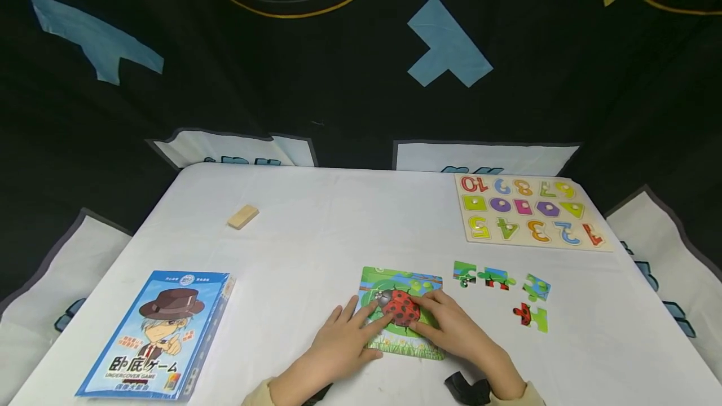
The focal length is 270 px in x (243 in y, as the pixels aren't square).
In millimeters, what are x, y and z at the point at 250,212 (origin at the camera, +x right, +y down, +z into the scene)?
(-250, 23, 583)

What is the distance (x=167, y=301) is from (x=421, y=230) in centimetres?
46.5

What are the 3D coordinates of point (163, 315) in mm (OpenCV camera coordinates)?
(-311, 191, 415)

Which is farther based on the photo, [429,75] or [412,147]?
[412,147]

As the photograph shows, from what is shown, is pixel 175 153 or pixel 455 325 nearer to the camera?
pixel 455 325

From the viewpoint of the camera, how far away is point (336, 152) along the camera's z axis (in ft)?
2.162

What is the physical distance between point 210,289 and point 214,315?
4.7 cm

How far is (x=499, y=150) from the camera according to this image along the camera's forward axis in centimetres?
63.7

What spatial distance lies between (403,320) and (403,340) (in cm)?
3.4

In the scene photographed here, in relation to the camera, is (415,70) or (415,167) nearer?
(415,70)

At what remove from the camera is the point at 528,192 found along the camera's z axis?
25.66 inches

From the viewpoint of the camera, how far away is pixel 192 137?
64.7cm

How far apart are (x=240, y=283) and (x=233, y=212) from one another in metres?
0.178

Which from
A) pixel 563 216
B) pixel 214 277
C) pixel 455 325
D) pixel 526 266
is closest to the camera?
pixel 455 325

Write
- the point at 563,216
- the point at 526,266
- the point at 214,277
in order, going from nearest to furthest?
the point at 214,277, the point at 526,266, the point at 563,216

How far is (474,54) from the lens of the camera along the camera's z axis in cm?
45.1

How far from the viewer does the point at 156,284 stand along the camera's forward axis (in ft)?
1.474

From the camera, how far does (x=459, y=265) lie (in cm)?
52.5

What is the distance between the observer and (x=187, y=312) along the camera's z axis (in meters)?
0.418

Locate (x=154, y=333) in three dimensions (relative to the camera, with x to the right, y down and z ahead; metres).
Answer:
(-0.310, 0.213, 0.397)

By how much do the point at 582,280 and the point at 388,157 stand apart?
47.7 centimetres

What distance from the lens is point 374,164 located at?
687 mm

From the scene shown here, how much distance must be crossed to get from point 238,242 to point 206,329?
18.1cm
